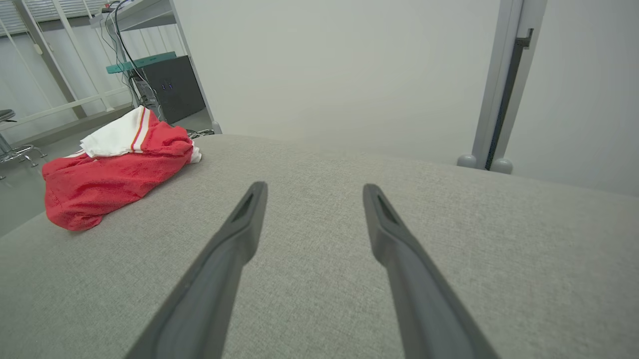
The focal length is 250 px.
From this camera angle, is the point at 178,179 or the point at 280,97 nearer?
the point at 178,179

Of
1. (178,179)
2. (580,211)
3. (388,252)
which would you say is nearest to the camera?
(388,252)

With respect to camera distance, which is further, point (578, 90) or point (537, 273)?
point (578, 90)

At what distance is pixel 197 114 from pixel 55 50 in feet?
4.990

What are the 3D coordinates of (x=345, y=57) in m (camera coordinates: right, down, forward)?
(0.069, -0.301, 0.617)

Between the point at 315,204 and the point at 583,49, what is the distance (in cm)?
52.2

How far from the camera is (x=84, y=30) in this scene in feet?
7.330

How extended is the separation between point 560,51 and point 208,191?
623mm

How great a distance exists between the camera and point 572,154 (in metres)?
0.459

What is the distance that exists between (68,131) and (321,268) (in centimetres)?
319.5

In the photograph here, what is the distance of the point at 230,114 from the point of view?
100.7cm

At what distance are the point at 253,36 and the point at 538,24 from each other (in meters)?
0.689

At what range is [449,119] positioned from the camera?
1.830 feet

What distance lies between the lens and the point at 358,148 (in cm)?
73.7

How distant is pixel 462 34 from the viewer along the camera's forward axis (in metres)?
0.465

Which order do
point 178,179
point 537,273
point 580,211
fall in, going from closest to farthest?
1. point 537,273
2. point 580,211
3. point 178,179

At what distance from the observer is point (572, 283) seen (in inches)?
6.44

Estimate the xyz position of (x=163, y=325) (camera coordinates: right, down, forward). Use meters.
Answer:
(-0.034, 0.033, 0.052)

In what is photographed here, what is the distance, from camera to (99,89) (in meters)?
2.448

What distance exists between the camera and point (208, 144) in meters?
0.524

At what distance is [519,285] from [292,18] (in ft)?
2.357

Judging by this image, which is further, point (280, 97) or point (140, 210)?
point (280, 97)

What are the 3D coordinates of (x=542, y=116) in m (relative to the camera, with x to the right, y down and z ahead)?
(0.438, -0.117, 0.461)
